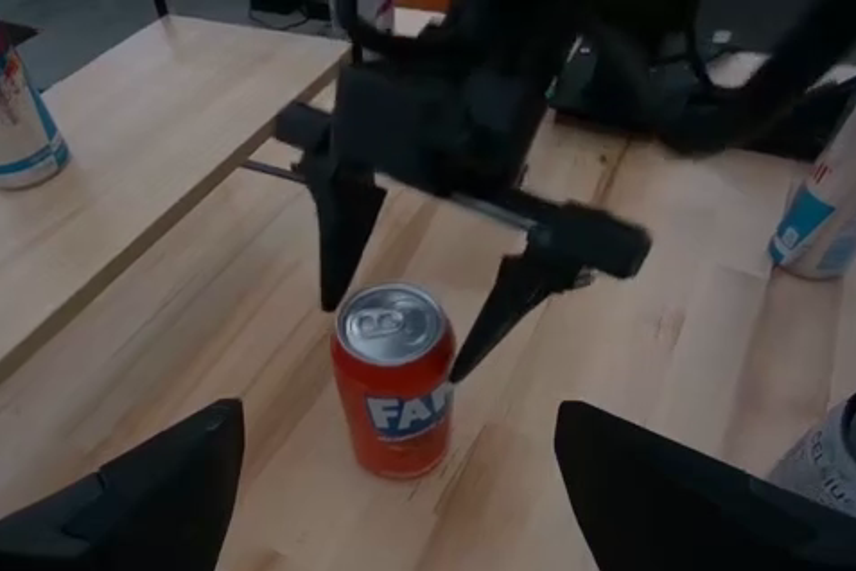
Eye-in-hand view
* **TCP to the red can @ (393, 342) along tool axis:** 167 millimetres
